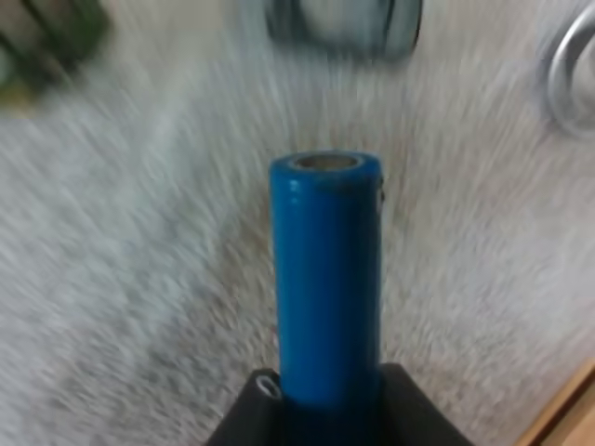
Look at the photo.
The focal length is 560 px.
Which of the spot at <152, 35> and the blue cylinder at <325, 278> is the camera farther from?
The spot at <152, 35>.
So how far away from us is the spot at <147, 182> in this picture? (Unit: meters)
0.177 meters.
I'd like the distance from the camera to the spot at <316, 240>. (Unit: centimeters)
7.5 centimeters.
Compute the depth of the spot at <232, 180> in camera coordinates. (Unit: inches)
6.9 inches.
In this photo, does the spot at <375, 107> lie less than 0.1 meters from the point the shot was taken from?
No.
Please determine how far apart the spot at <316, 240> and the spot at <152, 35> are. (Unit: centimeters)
11.7 centimeters.
